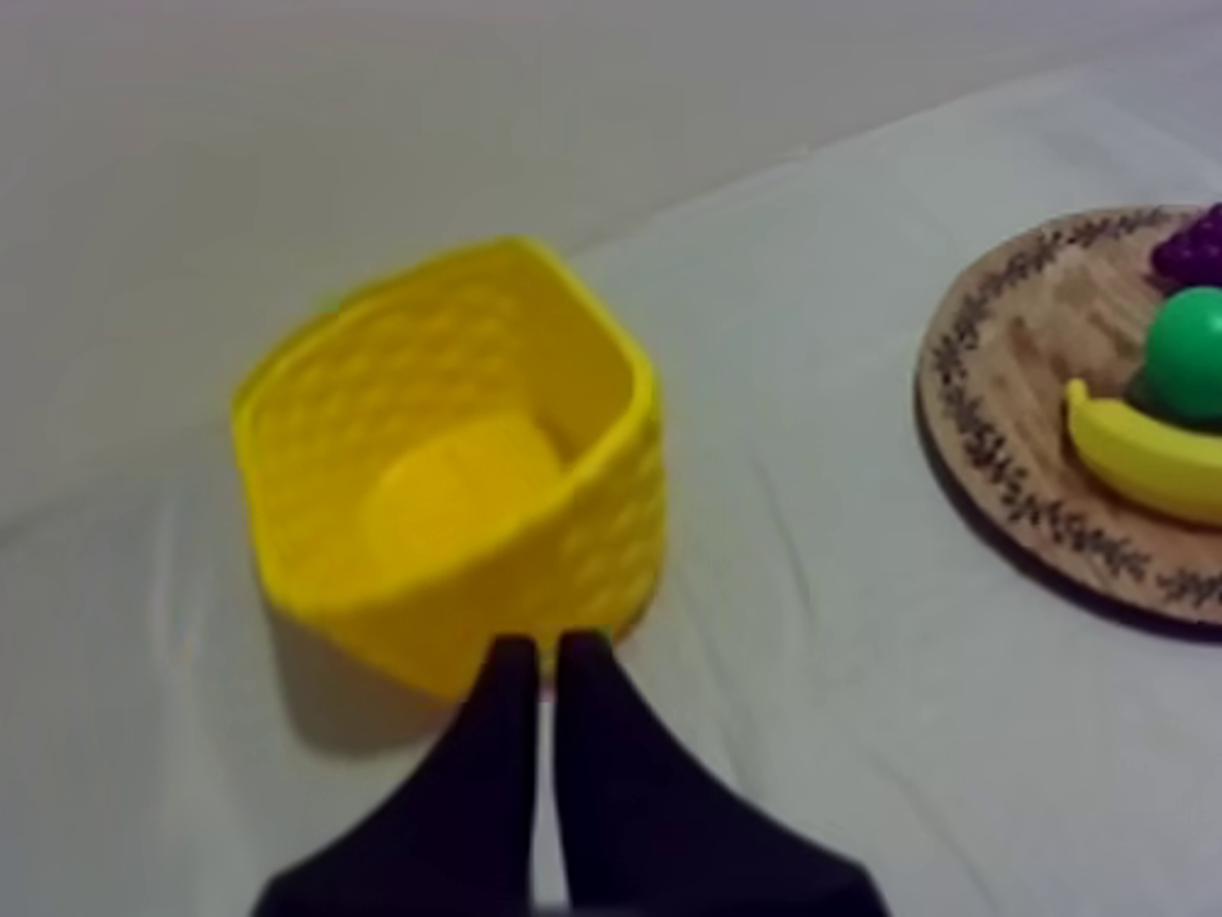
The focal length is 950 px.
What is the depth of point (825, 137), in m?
0.710
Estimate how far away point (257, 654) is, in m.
0.524
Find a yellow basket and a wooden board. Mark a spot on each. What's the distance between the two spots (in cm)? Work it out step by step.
Yellow basket: at (445, 418), depth: about 59.2 cm
Wooden board: at (1050, 306), depth: about 49.4 cm
Difference across the image: about 36.7 cm
Depth difference = 59.2 - 49.4 = 9.8 cm
Straight-line distance = sqrt(difference across the image^2 + depth difference^2) = sqrt(36.7^2 + 9.8^2) = 38.0 cm
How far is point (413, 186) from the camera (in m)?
0.663
